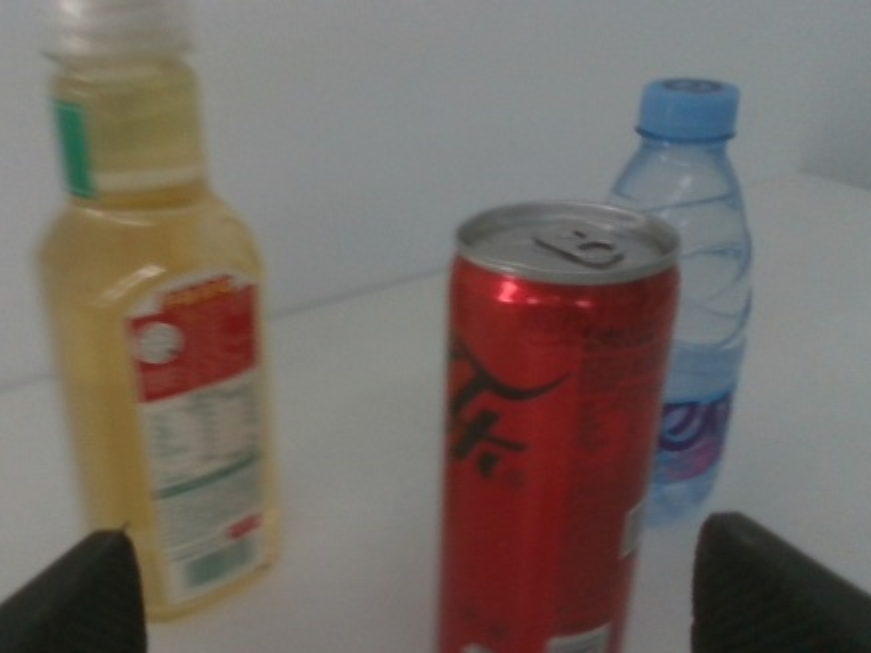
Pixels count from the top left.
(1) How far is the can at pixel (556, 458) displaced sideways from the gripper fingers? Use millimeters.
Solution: The left/right displacement of the can at pixel (556, 458) relative to the tool tip is 36 mm right.
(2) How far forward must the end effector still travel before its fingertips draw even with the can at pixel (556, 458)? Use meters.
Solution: The forward offset of the can at pixel (556, 458) from the gripper's fingertips along the approach axis is 0.091 m.
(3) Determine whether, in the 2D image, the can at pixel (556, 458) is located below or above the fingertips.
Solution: In the 2D image, the can at pixel (556, 458) is above the fingertips.
